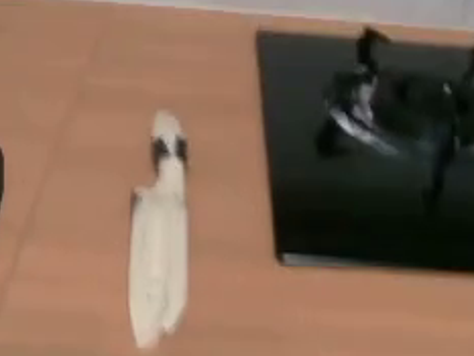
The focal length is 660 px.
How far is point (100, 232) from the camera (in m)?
0.523
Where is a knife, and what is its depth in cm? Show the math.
Location: (159, 224)
Endpoints: (131, 229), (188, 229)
Size in the image = 188 - 131 = 57 px
True size ≈ 4.4 cm
Distance from the camera = focal length · true size / size in the image = 660 · 4.4 / 57 = 50.9 cm
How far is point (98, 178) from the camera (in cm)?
57.7
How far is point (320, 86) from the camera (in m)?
0.741
